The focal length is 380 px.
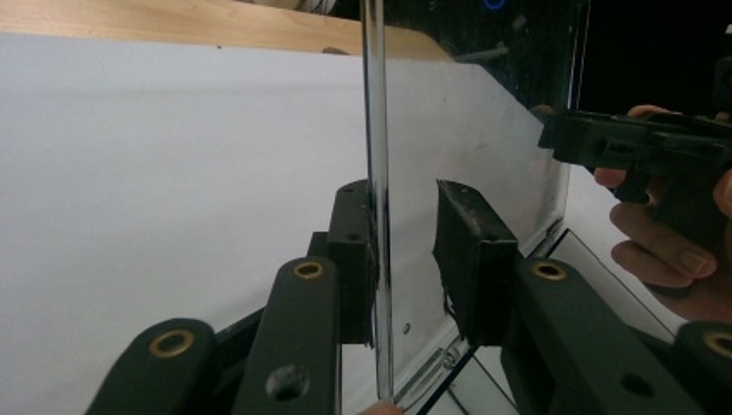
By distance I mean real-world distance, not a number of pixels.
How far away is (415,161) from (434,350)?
5.6 cm

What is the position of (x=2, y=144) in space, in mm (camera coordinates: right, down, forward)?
(-136, -24, 140)

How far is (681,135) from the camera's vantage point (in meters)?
0.190

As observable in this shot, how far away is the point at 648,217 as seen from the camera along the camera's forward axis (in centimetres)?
23.1

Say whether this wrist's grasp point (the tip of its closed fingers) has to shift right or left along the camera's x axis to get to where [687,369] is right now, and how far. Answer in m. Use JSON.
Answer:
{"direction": "right", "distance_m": 0.040}

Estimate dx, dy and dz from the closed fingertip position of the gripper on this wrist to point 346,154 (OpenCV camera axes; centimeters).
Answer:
(-2.3, -3.6, 13.1)

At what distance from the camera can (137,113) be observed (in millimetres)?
180

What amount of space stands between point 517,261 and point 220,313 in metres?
0.111

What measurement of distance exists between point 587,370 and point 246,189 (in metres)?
0.164

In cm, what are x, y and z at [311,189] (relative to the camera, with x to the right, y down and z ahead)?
(-3.0, -1.0, 20.6)

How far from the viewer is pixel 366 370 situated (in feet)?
0.501

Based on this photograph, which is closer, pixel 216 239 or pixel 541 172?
pixel 216 239

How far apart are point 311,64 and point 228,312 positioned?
21.4cm

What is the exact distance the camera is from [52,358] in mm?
109

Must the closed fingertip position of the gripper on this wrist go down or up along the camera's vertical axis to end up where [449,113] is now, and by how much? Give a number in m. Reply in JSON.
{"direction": "up", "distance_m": 0.031}

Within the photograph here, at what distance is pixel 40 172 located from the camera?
14.0 centimetres

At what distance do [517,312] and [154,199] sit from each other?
14.7 cm

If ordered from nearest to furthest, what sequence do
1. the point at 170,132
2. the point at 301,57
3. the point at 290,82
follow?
the point at 170,132
the point at 290,82
the point at 301,57

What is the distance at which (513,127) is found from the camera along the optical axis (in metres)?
0.171

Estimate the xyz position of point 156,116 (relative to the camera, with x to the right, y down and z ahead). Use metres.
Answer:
(-0.104, -0.045, 0.185)

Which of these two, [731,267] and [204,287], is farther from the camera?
[731,267]

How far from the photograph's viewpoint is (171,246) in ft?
0.484

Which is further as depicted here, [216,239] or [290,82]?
[290,82]

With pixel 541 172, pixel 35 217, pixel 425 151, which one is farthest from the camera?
pixel 541 172

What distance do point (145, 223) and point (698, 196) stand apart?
0.269 meters

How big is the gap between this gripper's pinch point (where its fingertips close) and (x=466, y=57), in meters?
0.054

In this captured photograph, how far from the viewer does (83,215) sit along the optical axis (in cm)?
13.8
